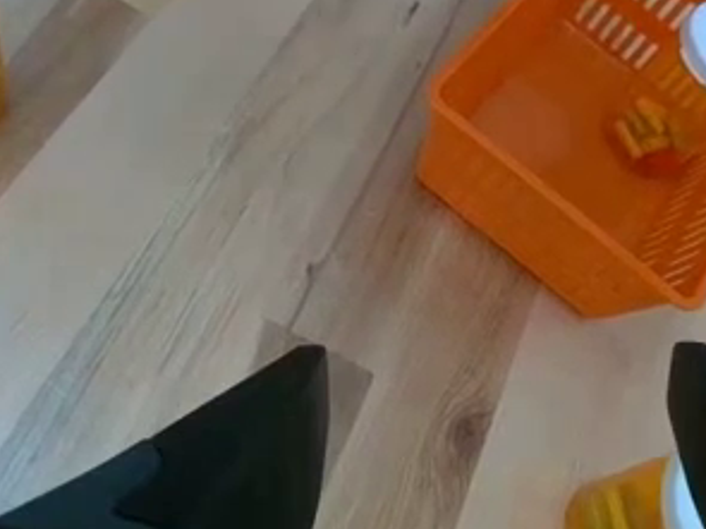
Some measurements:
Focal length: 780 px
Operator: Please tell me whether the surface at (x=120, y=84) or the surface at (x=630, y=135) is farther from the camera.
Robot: The surface at (x=630, y=135).
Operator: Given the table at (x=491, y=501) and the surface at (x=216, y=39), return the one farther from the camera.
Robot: The surface at (x=216, y=39).
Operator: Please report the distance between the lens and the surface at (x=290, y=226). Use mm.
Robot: Around 276 mm.
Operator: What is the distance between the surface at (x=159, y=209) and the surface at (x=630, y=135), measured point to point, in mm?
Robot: Around 198 mm.
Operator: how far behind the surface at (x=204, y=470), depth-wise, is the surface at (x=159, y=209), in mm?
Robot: Around 195 mm.
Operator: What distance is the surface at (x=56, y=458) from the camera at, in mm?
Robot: Around 228 mm.
